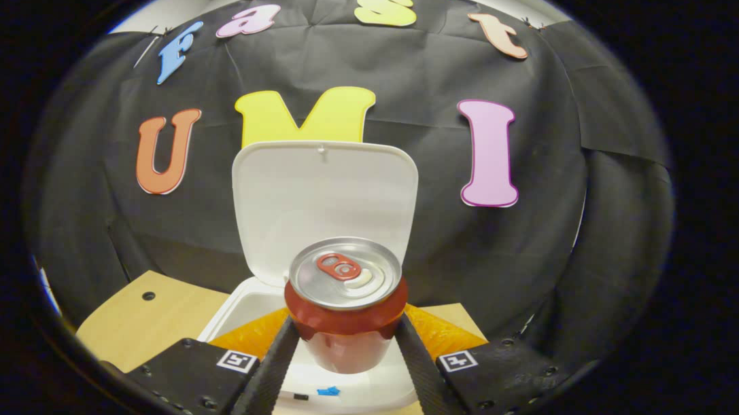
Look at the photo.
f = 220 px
the open bin at [231, 313] distance from viewpoint ... 173 millimeters
farther one between pixel [342, 370] and the can at [345, 299] ... pixel [342, 370]
direct distance the can at [345, 299]–the open bin at [231, 313] ... 179 millimeters
